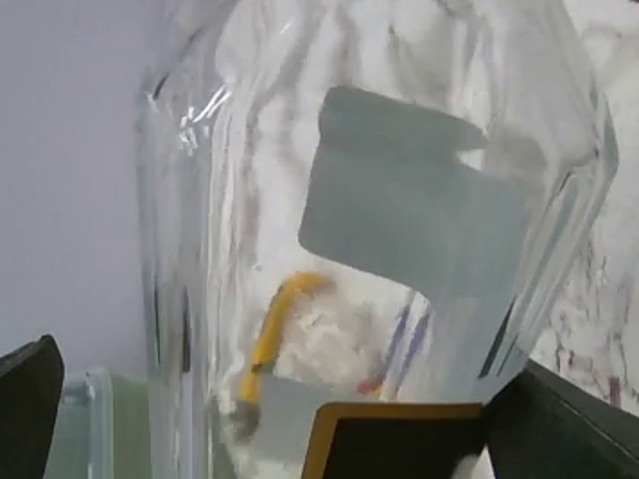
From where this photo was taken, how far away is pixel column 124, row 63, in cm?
71.2cm

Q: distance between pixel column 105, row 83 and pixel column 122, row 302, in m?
0.219m

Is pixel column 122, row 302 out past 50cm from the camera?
yep

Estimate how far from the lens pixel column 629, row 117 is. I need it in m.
0.296m

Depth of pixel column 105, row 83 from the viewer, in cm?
70.0cm

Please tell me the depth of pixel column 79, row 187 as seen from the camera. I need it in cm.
68.1cm

